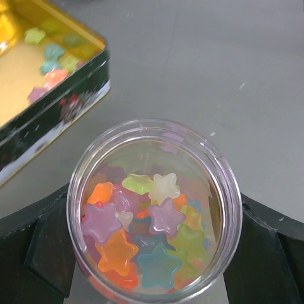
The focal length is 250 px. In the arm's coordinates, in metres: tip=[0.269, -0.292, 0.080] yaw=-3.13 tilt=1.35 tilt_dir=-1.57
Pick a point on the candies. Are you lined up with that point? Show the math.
Candies: at (111, 250)
Spot straight below the gripper: (148, 184)
Offset right in the image ≈ -0.016 m
Offset up in the image ≈ -0.040 m
Image right, in the arm's axes = (cos(yaw), sin(yaw)) = (cos(-3.13), sin(-3.13)) = (-1.000, -0.012)
Image up, in the arm's axes = (-sin(yaw), cos(yaw)) = (0.012, -1.000)
Move = offset right * image right + offset up * image up = -0.016 * (-1.000, -0.012) + (-0.040) * (0.012, -1.000) = (0.016, 0.040) m
New position = tip + move = (0.269, -0.292) + (0.016, 0.040) = (0.285, -0.252) m
Distance to move = sqrt(0.016^2 + 0.040^2) = 0.043 m
Lined up (within 0.02 m)? 0.043 >= 0.02, so no
